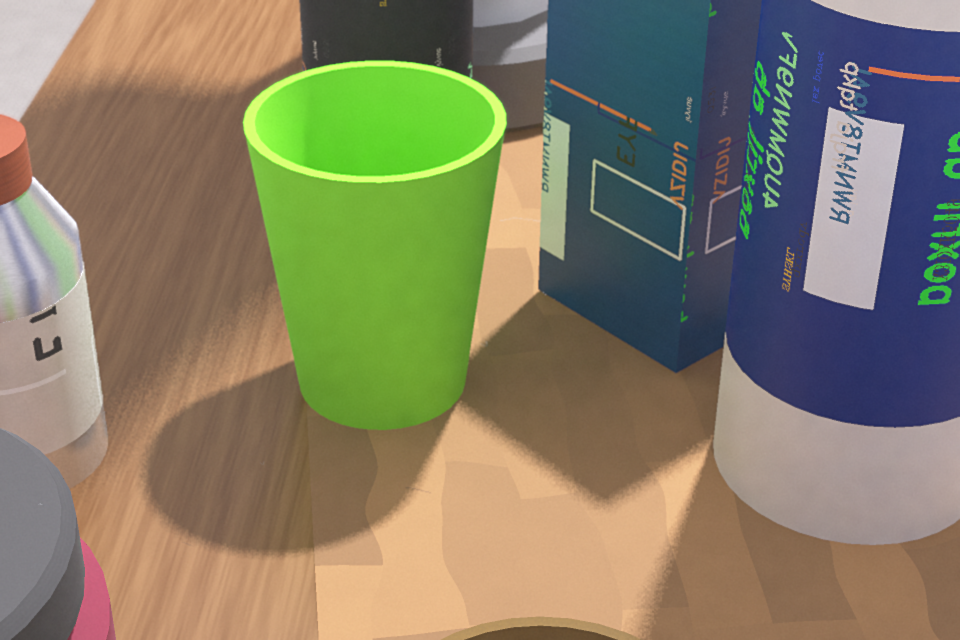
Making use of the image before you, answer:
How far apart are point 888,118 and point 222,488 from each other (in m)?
0.209

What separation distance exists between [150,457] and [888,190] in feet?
0.726

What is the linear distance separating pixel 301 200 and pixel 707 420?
0.463 feet

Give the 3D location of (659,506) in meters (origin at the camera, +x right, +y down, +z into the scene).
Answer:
(0.050, 0.052, 0.470)

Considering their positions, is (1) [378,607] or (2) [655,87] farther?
(2) [655,87]

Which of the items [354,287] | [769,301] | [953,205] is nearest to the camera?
[953,205]

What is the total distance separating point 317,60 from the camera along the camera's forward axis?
1.868 feet

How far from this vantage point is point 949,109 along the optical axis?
15.11 inches

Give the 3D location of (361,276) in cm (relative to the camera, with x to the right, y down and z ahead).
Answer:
(-3.2, -1.2, 45.9)

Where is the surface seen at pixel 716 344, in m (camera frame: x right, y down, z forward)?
(0.074, 0.008, 0.529)

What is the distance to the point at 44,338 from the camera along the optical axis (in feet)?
1.460

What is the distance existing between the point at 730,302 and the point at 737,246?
0.75 inches

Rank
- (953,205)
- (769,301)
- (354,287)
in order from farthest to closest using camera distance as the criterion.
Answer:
(354,287) > (769,301) > (953,205)

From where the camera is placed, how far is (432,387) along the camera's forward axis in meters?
0.493

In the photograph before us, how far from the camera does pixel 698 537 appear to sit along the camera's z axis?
45.9cm

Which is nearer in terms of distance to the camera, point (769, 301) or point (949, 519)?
point (769, 301)

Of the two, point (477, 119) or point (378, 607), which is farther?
point (477, 119)

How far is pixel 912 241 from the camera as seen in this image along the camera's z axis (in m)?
0.404

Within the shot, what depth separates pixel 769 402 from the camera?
0.448 metres

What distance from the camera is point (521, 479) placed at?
479 millimetres

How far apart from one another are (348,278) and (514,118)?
7.96 inches

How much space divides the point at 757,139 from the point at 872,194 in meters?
0.036

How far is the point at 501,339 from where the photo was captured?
0.536m
